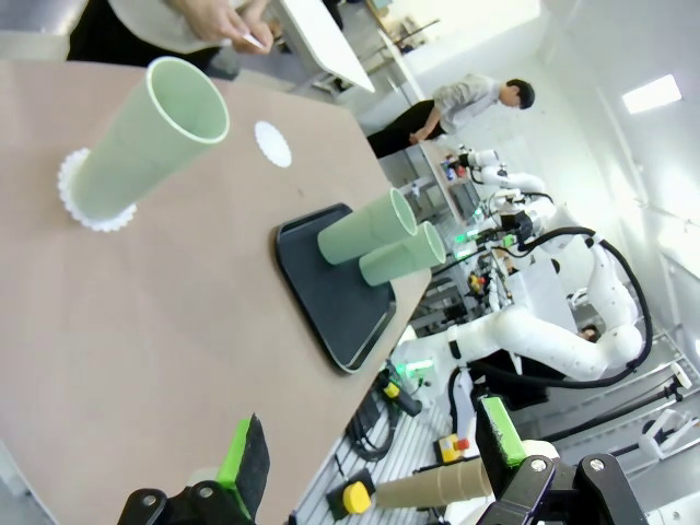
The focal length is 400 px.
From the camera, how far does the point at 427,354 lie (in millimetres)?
1117

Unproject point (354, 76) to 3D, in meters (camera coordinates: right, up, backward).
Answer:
(0.025, 0.792, -1.507)

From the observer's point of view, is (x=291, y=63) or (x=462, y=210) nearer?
(x=462, y=210)

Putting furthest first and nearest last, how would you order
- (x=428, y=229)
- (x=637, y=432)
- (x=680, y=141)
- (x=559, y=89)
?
(x=559, y=89), (x=637, y=432), (x=680, y=141), (x=428, y=229)

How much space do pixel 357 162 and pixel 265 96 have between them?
1.223 ft

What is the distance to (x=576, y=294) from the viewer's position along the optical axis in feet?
9.956

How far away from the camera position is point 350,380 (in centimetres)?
62.6

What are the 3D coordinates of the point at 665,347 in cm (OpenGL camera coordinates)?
(339.7, -84.2, -323.9)

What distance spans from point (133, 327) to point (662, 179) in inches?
159.18

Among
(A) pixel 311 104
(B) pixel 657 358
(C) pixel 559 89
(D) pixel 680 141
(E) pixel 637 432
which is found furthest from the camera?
(C) pixel 559 89

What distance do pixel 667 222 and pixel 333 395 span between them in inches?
155.98

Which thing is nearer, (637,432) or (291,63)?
(637,432)

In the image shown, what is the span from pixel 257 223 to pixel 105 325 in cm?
30.1

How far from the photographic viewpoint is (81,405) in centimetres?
26.3

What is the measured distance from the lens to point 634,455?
7.484 feet

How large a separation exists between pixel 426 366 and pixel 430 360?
0.076 ft

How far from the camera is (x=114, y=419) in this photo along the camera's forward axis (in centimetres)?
28.4

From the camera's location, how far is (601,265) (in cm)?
97.2

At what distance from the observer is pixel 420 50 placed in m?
3.605

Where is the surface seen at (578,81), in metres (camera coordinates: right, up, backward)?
(2.611, 2.133, -3.650)

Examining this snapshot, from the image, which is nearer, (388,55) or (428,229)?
(428,229)

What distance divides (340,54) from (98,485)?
163.8cm

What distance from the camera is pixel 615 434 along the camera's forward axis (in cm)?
278.1
